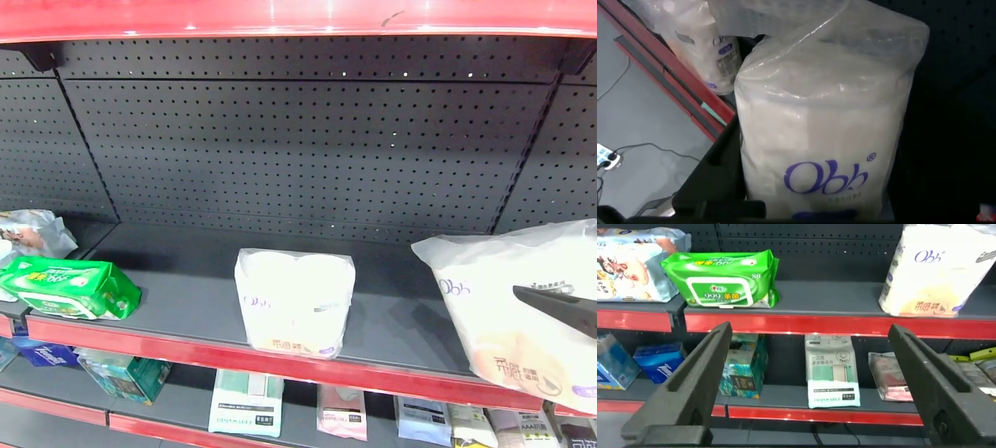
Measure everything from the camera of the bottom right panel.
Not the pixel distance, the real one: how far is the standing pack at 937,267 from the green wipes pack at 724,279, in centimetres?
The standing pack at 937,267 and the green wipes pack at 724,279 are 36.3 centimetres apart.
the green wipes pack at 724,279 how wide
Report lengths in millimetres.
Edge to edge, the green wipes pack at 724,279 spans 103 millimetres.
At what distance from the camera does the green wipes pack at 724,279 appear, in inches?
From the lens, the green wipes pack at 724,279 is about 14.3 inches away.
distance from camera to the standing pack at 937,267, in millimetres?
The estimated depth of the standing pack at 937,267 from the camera is 348 millimetres.
